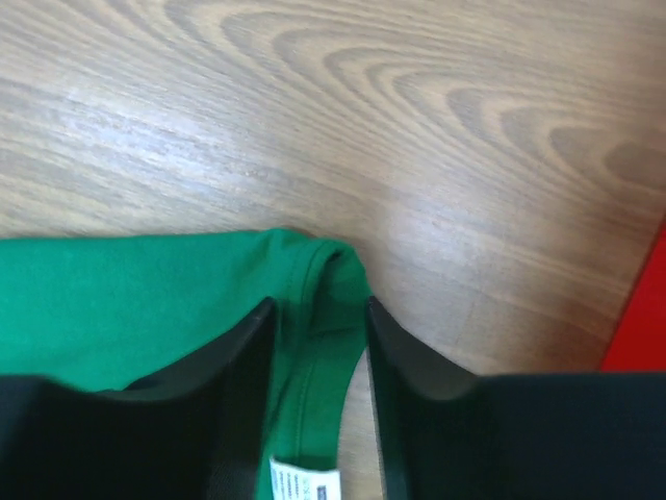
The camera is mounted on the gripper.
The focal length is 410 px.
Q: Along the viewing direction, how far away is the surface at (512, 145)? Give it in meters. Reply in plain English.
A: The surface at (512, 145) is at a depth of 0.153 m.
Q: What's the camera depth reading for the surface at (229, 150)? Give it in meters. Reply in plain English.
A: The surface at (229, 150) has a depth from the camera of 0.156 m.
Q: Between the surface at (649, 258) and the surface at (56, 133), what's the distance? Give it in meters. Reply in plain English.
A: The 3D distance between the surface at (649, 258) and the surface at (56, 133) comes to 0.235 m.
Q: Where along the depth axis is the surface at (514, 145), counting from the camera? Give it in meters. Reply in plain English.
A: The range from the camera to the surface at (514, 145) is 0.153 m.
